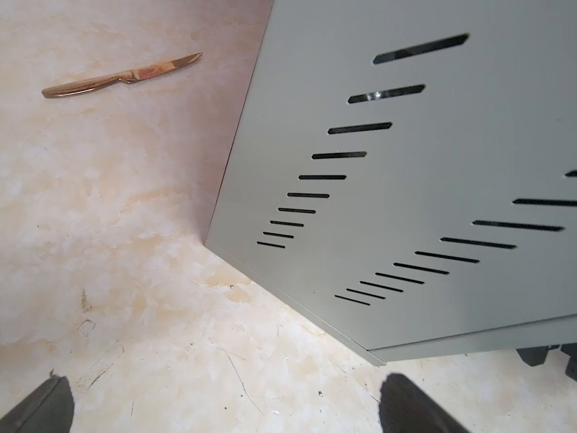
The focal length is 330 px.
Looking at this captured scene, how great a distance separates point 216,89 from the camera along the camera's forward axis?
437 millimetres

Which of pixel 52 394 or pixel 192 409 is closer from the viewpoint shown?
pixel 52 394

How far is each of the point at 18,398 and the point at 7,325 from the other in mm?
58

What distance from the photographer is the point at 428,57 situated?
124mm

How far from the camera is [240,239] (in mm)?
290

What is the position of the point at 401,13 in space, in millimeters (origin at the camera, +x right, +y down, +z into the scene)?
(36, -63, 117)

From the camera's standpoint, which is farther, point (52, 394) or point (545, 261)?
point (545, 261)

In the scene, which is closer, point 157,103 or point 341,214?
point 341,214

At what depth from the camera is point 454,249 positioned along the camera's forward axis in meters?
0.19

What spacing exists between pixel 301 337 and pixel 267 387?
0.06m

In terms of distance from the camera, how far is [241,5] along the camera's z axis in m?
0.53

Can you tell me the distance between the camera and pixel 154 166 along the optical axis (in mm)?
360

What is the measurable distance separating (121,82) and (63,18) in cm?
13.7

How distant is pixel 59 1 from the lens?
16.17 inches

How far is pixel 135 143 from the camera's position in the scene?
1.191 ft

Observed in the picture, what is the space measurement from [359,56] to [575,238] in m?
0.11

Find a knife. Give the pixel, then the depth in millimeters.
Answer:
[121, 78], 388 millimeters

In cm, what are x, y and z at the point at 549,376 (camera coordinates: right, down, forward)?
(27.3, 16.1, 42.1)
